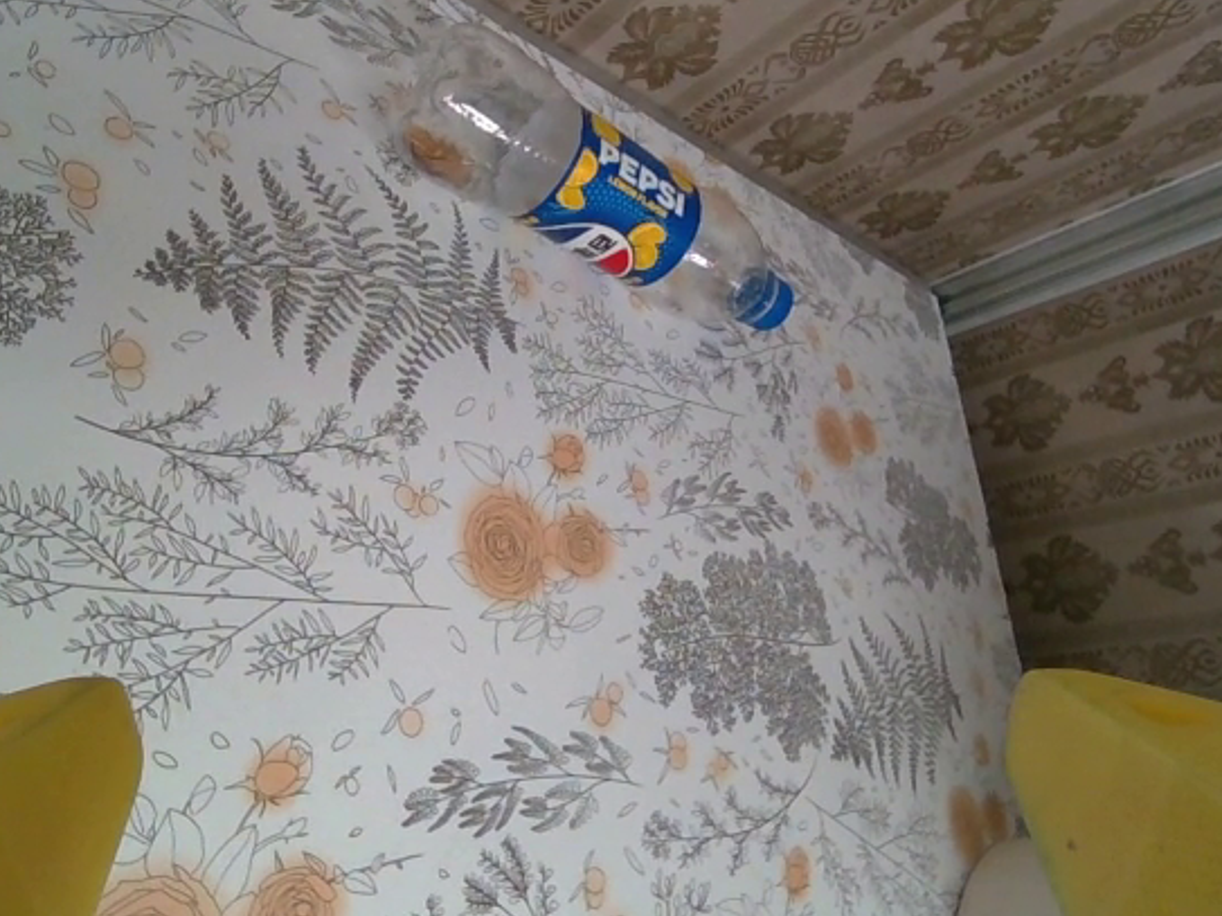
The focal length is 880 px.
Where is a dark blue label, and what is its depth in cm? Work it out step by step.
Position in the image: (624, 212)
Edge pixels: (589, 259), (652, 153)
Size in the image = √((652 − 589)² + (259 − 153)²) = 123 px
Physical size ≈ 5.4 cm
Depth = focal length × physical size ÷ size in the image = 880 × 5.4 ÷ 123 = 38.6 cm
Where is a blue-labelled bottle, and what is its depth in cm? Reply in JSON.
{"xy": [493, 124], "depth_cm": 34.2}
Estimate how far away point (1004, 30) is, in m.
0.517
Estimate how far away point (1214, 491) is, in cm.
63.2
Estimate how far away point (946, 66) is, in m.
0.542
